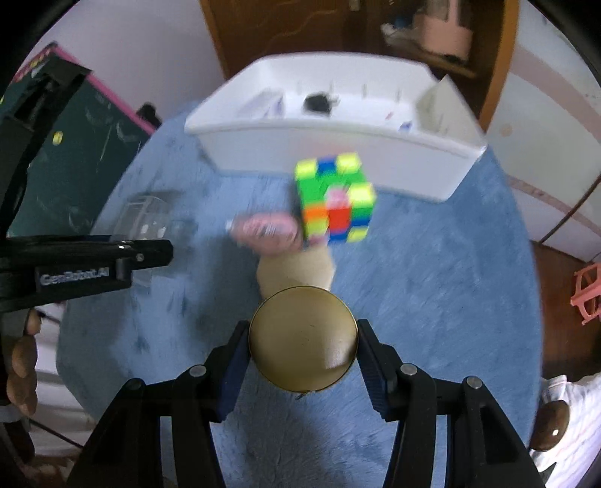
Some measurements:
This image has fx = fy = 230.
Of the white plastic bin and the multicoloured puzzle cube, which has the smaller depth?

multicoloured puzzle cube

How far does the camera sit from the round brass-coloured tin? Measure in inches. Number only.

3.9

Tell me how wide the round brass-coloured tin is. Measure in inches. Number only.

2.0

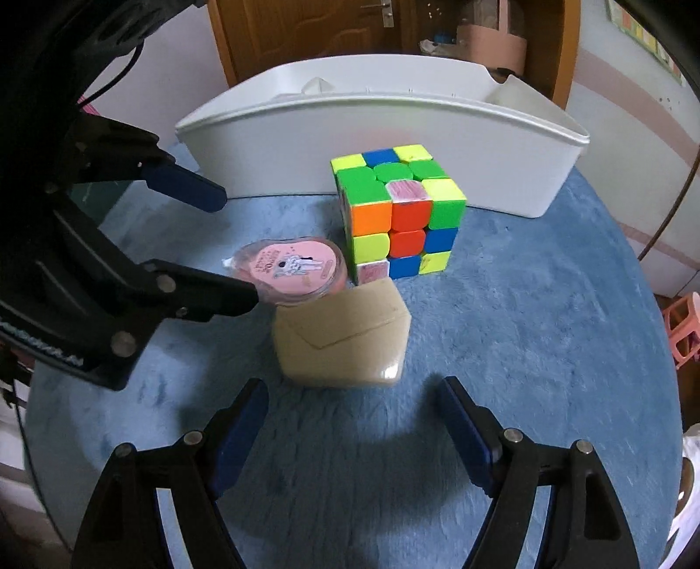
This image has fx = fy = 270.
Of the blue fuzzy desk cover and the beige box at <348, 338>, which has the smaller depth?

beige box

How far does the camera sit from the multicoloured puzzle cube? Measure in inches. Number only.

4.1

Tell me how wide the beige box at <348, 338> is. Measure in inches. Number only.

2.1

